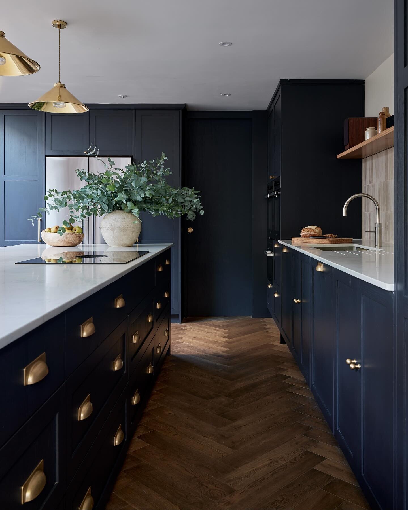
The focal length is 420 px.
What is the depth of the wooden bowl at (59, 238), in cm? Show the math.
Endpoints: (41, 235), (83, 238)
Actual size ≈ 28.3 cm
Apparent size = √((83 - 41)² + (238 - 235)²) = 42 px
Distance from the camera = focal length × actual size / apparent size = 420 × 28.3 / 42 = 283.0 cm
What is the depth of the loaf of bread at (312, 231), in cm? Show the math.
Endpoints: (300, 232), (321, 231)
Actual size ≈ 16.9 cm
Apparent size = √((321 - 300)² + (232 - 231)²) = 21 px
Distance from the camera = focal length × actual size / apparent size = 420 × 16.9 / 21 = 338.0 cm
